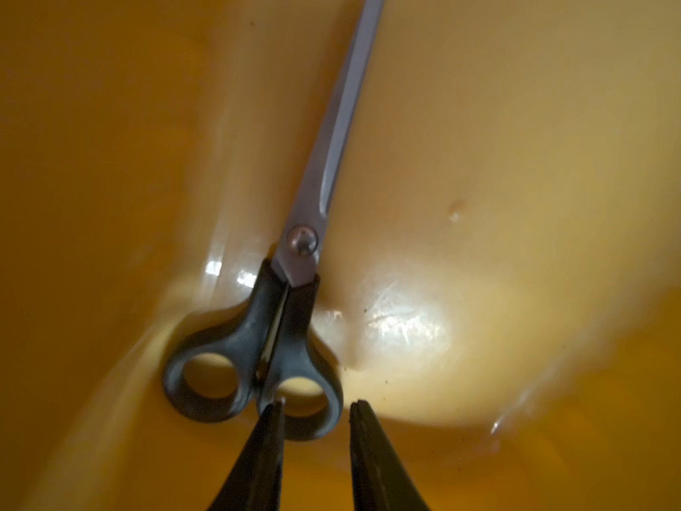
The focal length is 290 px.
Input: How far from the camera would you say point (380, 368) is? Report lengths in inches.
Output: 4.3
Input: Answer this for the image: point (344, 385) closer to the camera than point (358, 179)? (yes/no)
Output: no
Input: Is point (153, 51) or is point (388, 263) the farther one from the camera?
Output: point (388, 263)
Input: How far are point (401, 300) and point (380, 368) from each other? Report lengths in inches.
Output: 1.2
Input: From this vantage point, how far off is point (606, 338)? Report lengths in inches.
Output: 4.1
